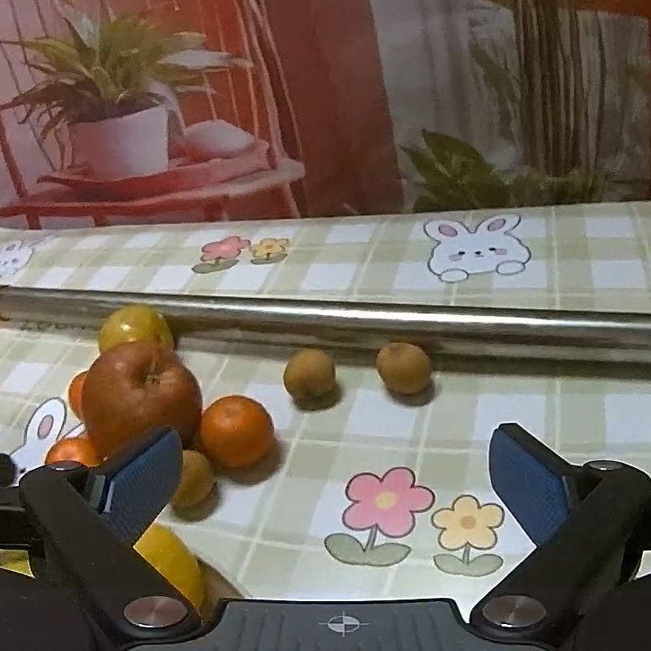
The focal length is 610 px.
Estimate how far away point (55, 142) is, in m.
0.76
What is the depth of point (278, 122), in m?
0.70
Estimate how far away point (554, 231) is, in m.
0.45
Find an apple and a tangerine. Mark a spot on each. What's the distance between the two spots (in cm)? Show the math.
Apple: at (140, 388), depth ≈ 29.6 cm
Tangerine: at (234, 435), depth ≈ 30.0 cm
Difference across the image ≈ 5.4 cm
Depth difference = 30.0 - 29.6 = 0.4 cm
Total distance = √(difference across the image² + depth difference²) = √(5.4² + 0.4²) = 5.4 cm
